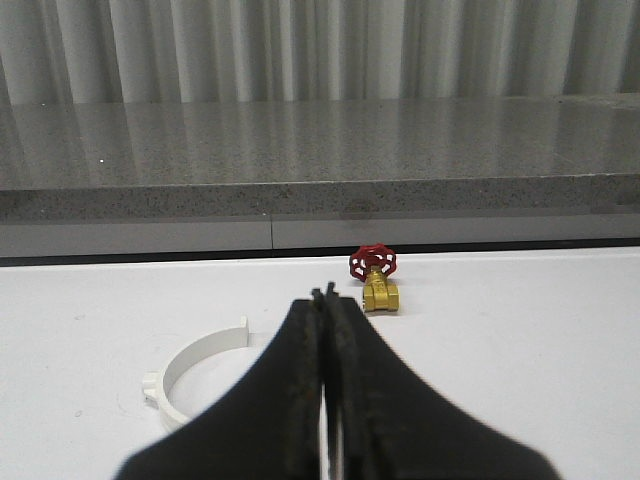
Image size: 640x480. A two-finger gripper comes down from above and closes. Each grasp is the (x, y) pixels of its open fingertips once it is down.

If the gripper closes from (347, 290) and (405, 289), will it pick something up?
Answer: Yes

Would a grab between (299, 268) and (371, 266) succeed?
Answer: No

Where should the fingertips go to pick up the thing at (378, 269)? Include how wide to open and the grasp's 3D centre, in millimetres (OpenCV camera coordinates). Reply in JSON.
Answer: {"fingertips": [[352, 287], [398, 284]], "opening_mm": 48, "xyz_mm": [57, 70, 508]}

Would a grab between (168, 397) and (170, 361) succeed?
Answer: No

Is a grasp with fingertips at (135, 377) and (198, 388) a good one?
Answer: Yes

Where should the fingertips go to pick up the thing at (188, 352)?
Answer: [[160, 355], [204, 368]]

